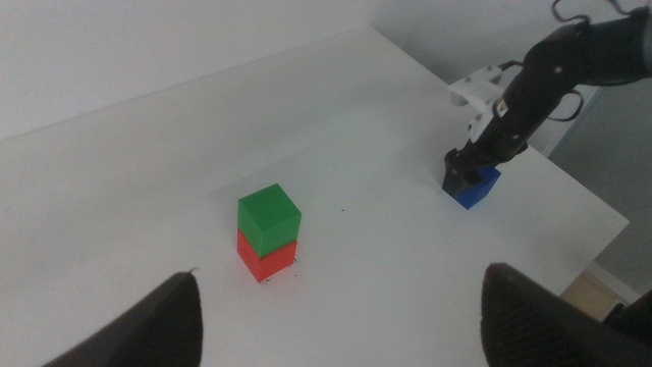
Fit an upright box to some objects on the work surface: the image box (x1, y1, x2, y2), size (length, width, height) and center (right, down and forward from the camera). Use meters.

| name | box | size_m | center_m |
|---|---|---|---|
| red cube | [237, 229, 297, 282] | [0.068, 0.038, 0.043] | [-0.073, 0.089, 0.532] |

